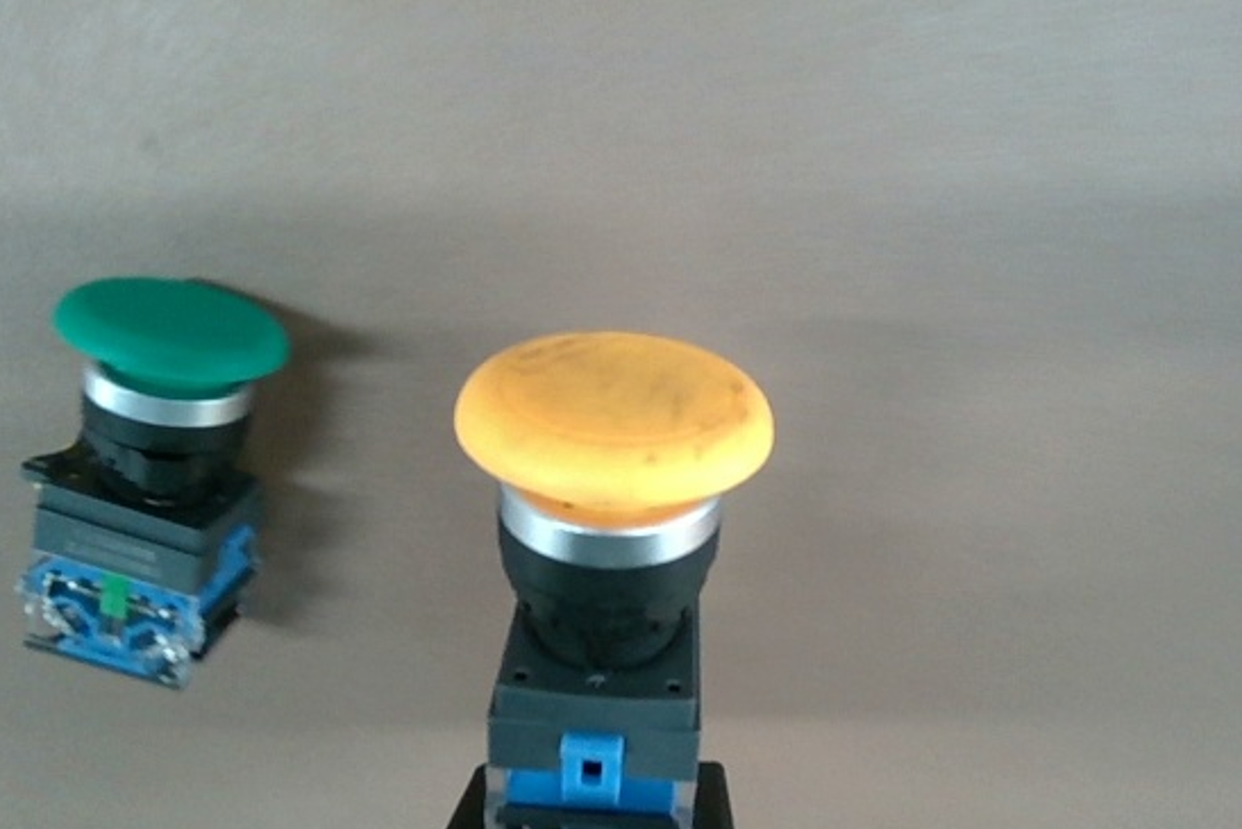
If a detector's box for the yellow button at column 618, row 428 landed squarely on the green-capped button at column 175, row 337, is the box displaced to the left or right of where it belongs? Left
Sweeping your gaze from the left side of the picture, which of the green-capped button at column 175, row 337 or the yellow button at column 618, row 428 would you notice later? The yellow button
